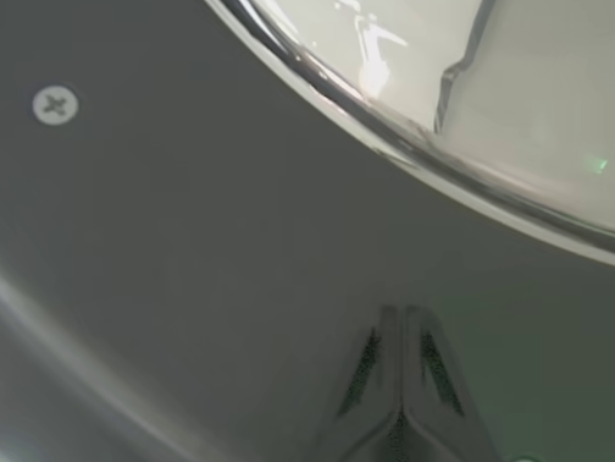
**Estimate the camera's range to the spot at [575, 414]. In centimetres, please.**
10.0 cm.

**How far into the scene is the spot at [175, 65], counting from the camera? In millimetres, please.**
111 mm.

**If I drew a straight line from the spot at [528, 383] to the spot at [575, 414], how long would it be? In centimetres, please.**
1.1 cm.

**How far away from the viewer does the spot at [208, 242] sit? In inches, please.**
4.1 in.

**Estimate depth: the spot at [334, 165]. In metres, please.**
0.109 m.

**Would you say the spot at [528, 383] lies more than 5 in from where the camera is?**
Nope.

